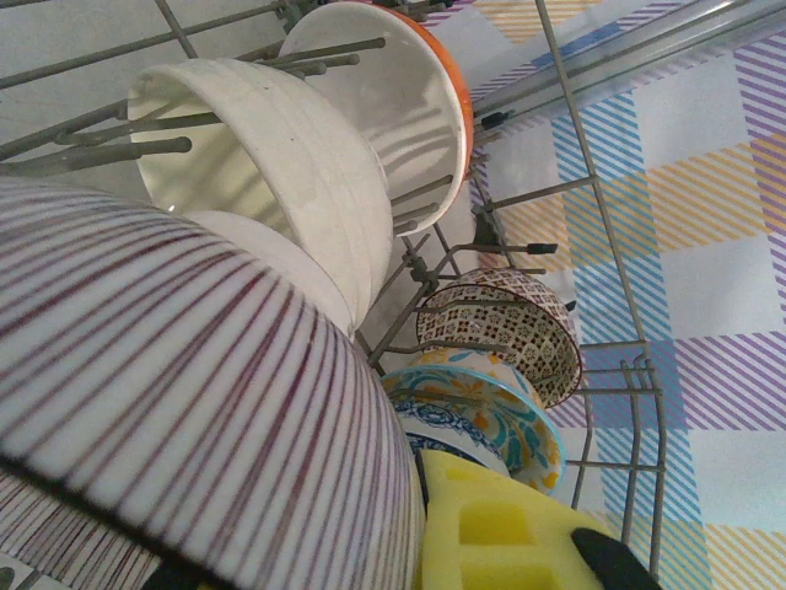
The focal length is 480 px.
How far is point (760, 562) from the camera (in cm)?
42.9
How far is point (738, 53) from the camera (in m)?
0.447
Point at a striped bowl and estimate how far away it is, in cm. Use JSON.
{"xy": [181, 398], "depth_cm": 5.2}
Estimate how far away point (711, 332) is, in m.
0.456
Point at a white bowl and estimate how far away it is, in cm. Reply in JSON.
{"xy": [283, 162], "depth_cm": 13.0}
